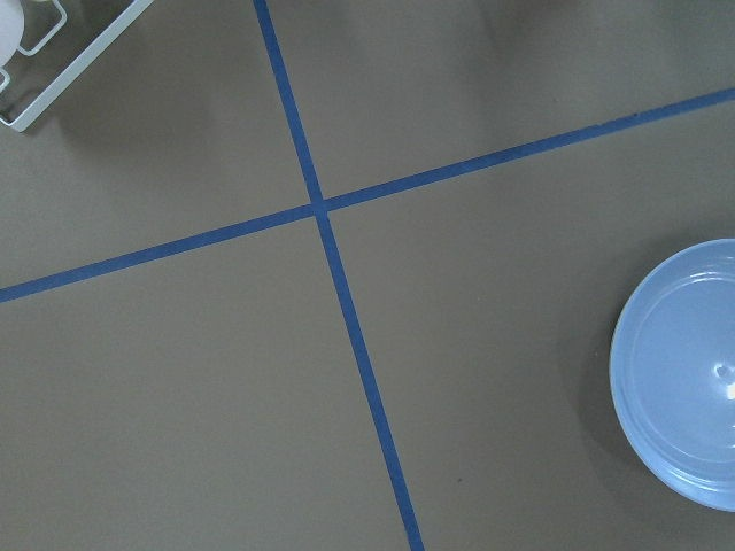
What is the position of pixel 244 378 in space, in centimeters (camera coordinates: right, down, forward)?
(-9.2, 7.4, 39.8)

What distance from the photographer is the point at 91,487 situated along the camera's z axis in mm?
388

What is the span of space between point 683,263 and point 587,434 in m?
0.148

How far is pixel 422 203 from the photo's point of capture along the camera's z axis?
41.3 cm

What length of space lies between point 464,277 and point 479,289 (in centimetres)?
1.5

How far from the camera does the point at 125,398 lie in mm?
394

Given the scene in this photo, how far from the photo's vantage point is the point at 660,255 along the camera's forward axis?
0.419 m

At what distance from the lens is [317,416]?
39.8 cm

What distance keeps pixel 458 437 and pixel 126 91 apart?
366mm

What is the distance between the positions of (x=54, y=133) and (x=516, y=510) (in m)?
0.450

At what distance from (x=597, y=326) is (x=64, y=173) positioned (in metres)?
0.423

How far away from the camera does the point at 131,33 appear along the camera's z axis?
16.28 inches

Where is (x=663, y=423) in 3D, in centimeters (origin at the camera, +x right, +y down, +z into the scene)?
(22.3, 10.9, 40.2)

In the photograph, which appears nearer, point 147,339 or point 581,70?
point 147,339

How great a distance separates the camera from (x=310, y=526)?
39.2 cm

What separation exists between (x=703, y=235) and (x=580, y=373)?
0.148m

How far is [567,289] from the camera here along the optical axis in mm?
413

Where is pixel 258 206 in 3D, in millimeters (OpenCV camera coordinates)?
(-83, -56, 408)

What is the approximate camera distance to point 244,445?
39.5 centimetres
